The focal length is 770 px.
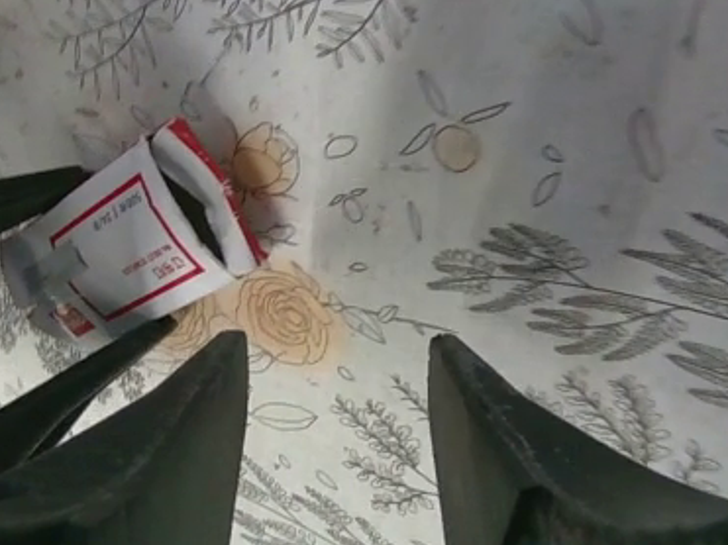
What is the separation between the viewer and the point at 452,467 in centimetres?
10.9

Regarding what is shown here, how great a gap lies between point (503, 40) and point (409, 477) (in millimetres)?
108

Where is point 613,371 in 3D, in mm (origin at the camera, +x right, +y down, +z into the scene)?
(48, 19, 151)

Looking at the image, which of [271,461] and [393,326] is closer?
[393,326]

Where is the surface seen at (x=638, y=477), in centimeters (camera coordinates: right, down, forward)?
(2.8, 2.1, 7.9)

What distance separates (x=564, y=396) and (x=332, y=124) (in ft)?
0.241

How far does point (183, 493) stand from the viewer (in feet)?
0.281

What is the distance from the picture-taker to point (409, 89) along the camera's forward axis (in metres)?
0.147

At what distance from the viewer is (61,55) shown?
0.187 meters

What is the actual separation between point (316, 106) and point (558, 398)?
7.8 centimetres

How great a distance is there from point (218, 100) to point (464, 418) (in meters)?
0.101

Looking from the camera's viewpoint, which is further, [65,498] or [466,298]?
[466,298]

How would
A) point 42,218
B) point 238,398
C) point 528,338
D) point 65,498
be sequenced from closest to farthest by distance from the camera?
point 65,498 → point 238,398 → point 528,338 → point 42,218

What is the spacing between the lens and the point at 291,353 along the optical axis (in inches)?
7.53

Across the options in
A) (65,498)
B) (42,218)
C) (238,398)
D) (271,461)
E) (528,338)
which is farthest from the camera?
(271,461)

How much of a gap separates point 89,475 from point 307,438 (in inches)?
4.99

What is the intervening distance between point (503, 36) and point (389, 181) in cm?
3.7

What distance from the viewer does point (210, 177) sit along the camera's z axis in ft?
0.543

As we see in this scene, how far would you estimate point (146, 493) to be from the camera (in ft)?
0.236

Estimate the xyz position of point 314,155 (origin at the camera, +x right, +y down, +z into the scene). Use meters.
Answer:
(-0.011, -0.025, 0.163)

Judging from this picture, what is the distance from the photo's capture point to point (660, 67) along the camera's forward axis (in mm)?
124

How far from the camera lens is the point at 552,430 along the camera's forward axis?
0.310 feet

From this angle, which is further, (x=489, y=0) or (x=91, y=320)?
(x=91, y=320)
